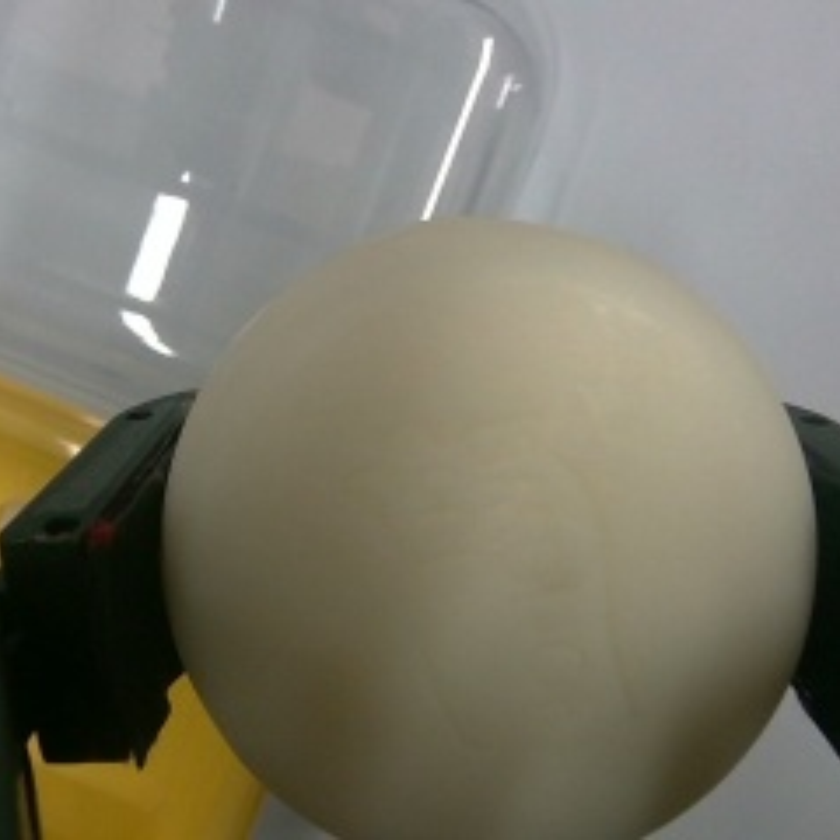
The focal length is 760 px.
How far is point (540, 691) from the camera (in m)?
0.068
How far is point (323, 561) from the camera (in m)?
0.070
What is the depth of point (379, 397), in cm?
6.8
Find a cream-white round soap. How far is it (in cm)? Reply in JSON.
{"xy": [491, 509], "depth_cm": 6.7}
